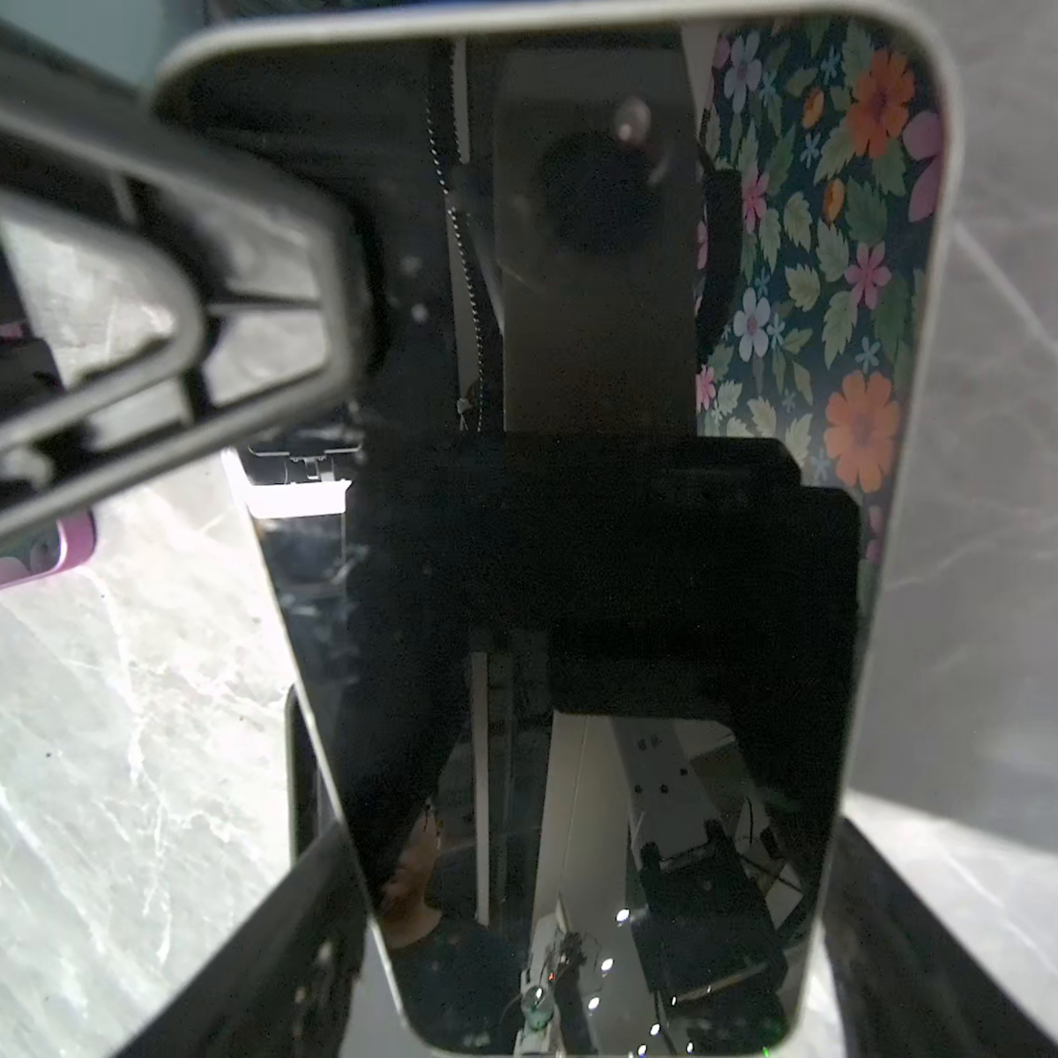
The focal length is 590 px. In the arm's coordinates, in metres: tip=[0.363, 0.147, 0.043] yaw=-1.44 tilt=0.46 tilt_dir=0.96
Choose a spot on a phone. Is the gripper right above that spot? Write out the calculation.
Phone: pixel (55, 548)
Going straight down, the gripper lands at: (574, 849)
Error right in the picture ~ -0.155 m
Error up in the picture ~ 0.032 m
Picture right, in the arm's axes = (cos(yaw), sin(yaw)) = (cos(-1.44), sin(-1.44)) = (0.130, -0.991)
Picture up, in the arm's axes = (-sin(yaw), cos(yaw)) = (0.991, 0.130)
Move = error right * picture right + error up * picture up = -0.155 * (0.130, -0.991) + 0.032 * (0.991, 0.130) = (0.012, 0.158) m
Goal = tip + move = (0.363, 0.147) + (0.012, 0.158) = (0.375, 0.305) m
Length of the move = sqrt(0.012**2 + 0.158**2) = 0.158 m
Lined up (within 0.02 m)? 0.158 >= 0.02, so no
